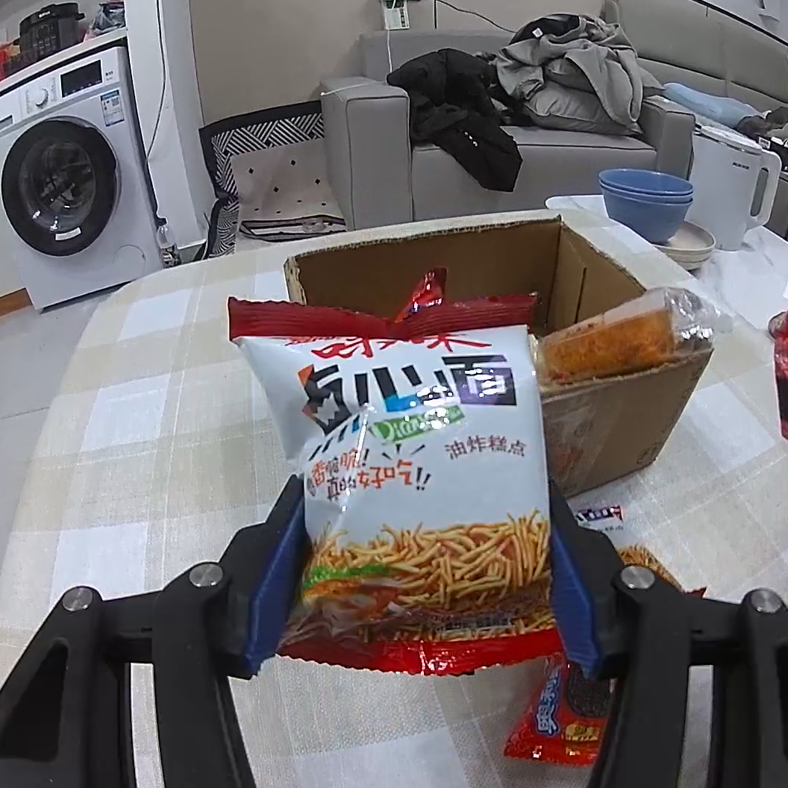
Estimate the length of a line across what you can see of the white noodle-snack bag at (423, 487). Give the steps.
True size ≈ 6.0 cm
Edge pixels: (304, 499), (546, 475)
Size in the image = sqrt((546 - 304)^2 + (499 - 475)^2) = 243 px
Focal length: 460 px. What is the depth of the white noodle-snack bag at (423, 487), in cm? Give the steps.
Depth = focal length * true size / size in the image = 460 * 6.0 / 243 = 11.4 cm
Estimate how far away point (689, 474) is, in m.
0.34
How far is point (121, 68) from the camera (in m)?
1.12
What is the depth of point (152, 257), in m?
1.64
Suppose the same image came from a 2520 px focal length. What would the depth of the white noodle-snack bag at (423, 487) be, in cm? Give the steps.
Depth = focal length * true size / size in the image = 2520 * 6.0 / 243 = 62.2 cm
